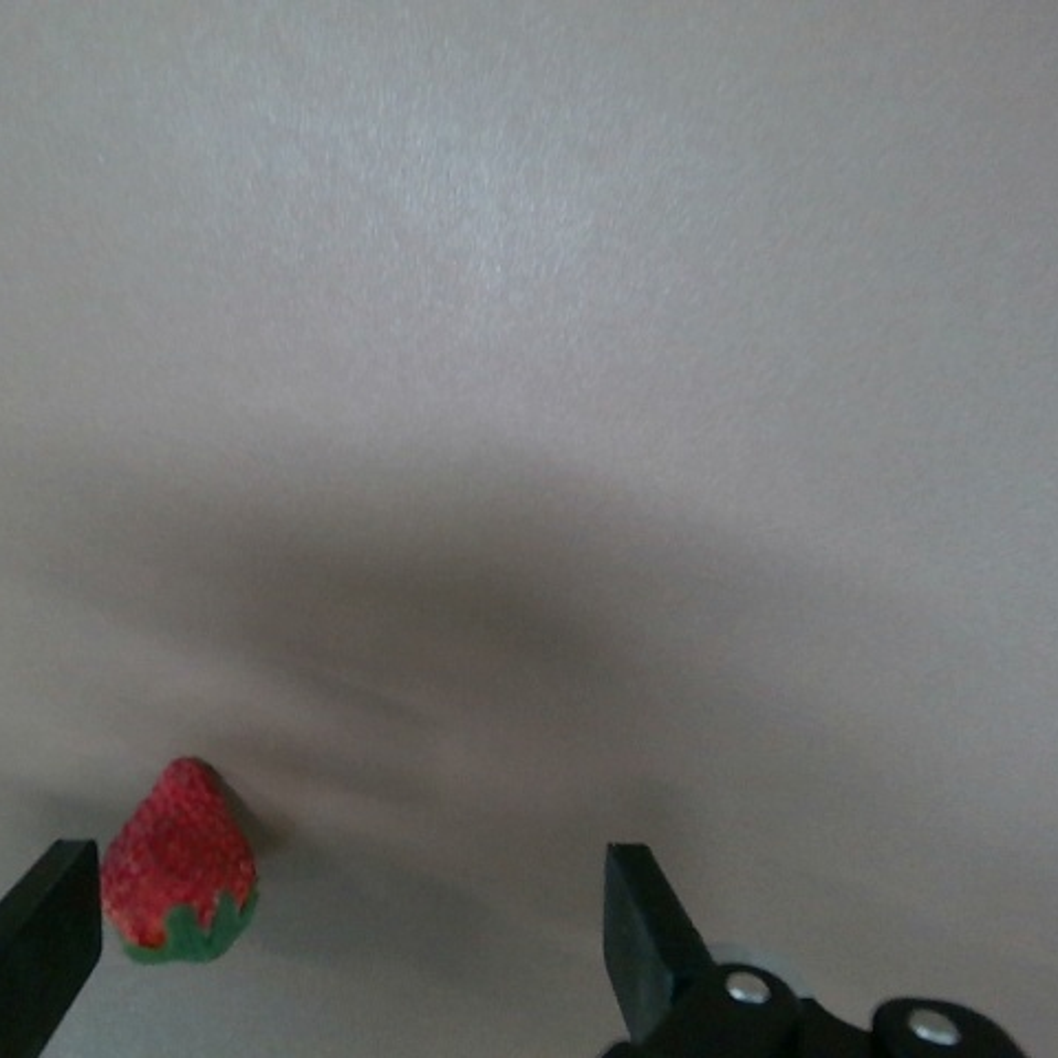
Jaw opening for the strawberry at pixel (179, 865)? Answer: 1.3 inches
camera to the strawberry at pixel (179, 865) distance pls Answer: 6.6 inches
